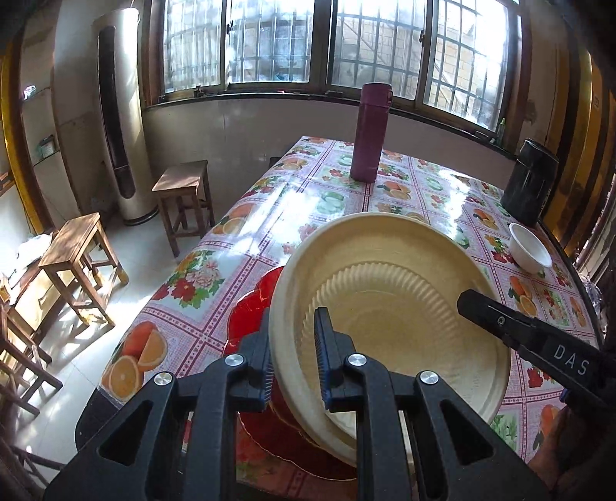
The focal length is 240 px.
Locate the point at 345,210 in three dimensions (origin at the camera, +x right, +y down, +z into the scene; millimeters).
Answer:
(83, -73, 393)

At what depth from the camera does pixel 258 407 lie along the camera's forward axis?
62 mm

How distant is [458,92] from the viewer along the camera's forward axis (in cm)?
103.9

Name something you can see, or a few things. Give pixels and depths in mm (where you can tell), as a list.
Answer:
- table (270, 215): 356 mm
- white bowl (529, 250)
- cream plate (385, 308): 142 mm
- red plate (256, 304)

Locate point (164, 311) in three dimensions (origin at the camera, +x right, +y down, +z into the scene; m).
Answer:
(-0.135, 0.059, 0.212)

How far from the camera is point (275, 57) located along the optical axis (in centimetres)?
116.1

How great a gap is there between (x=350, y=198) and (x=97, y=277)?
1.410m

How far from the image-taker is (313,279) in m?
0.126

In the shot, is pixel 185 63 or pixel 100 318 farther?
pixel 185 63

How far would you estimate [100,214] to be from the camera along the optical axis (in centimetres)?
144.3

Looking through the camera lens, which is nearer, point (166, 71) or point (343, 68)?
point (343, 68)

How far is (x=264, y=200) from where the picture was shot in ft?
1.275

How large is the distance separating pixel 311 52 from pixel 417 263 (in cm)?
154.9

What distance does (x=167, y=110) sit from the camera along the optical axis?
135.9 centimetres

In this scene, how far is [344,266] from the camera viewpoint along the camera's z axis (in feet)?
0.456

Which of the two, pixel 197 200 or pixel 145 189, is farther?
pixel 145 189

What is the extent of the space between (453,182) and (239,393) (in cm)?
74.7

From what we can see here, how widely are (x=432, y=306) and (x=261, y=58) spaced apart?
1728mm
